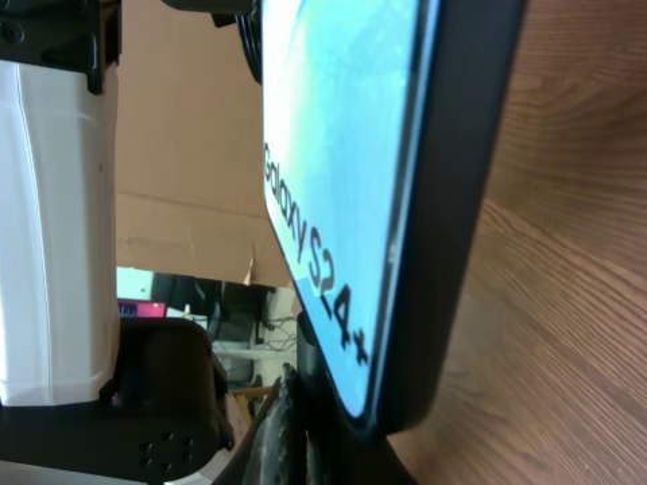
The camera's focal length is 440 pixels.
Q1. Looking at this photo, what's the depth of the spot at pixel (20, 399)? Answer in centimeters.
A1. 23.0 cm

Q2. Please estimate how far the spot at pixel (20, 399) lies from the spot at pixel (227, 298). Answer in centimeters.
A2. 342.2 cm

Q3. Checking: how far is the spot at pixel (539, 27) from my camera right now? Answer in centimeters.
A3. 41.2 cm

Q4. Tell me how far into the scene the spot at pixel (530, 187) sits, measured from the camera. Answer in centimeters.
A4. 39.3 cm

Q5. Give the depth of the spot at pixel (227, 298) relative to the camera. Answer in centimeters.
A5. 357.5 cm

Q6. How far apart are the spot at pixel (171, 53) and the spot at pixel (530, 187) in real space, point to point? Answer in centimeters.
A6. 72.9 cm

Q7. depth from camera for the spot at pixel (266, 266)
Answer in centimeters.
A7. 98.6 cm

Q8. Tell me how far into the scene the spot at pixel (171, 53) sits, measured from the camera. Answer in centimeters.
A8. 84.2 cm

